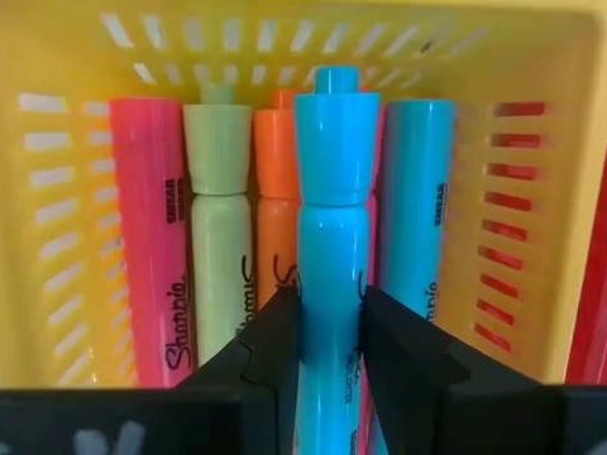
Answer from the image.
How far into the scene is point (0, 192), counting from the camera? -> 7 centimeters
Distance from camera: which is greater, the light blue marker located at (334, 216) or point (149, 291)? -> Point (149, 291)
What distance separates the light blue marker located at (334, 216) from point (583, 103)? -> 5 centimeters
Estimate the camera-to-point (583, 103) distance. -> 8 centimeters
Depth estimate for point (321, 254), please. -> 9 centimeters
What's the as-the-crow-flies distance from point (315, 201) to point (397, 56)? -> 4 centimeters
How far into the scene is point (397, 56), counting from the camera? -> 9 centimeters
